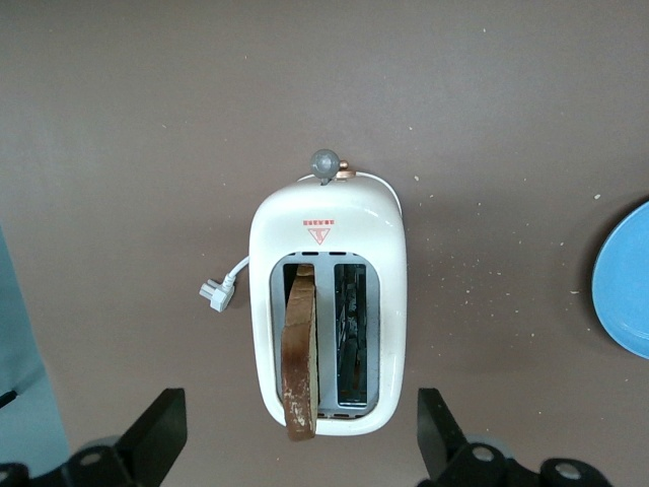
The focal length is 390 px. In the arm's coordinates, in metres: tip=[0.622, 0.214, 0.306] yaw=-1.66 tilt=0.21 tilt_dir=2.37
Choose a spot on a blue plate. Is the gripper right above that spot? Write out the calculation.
Blue plate: pixel (621, 276)
Going straight down, the gripper lands at: (341, 274)
Error right in the picture ≈ 0.296 m
Error up in the picture ≈ -0.046 m
Picture right, in the arm's axes = (cos(yaw), sin(yaw)) = (cos(-1.66), sin(-1.66)) = (-0.089, -0.996)
Picture up, in the arm's axes = (-sin(yaw), cos(yaw)) = (0.996, -0.089)
Move = error right × picture right + error up × picture up = 0.296 × (-0.089, -0.996) + (-0.046) × (0.996, -0.089) = (-0.072, -0.291) m
Target = tip + move = (0.622, 0.214) + (-0.072, -0.291) = (0.550, -0.077) m
Distance to move = √((-0.072)² + (-0.291)²) = 0.300 m
Lined up (within 0.02 m)? 0.300 ≥ 0.02, so no
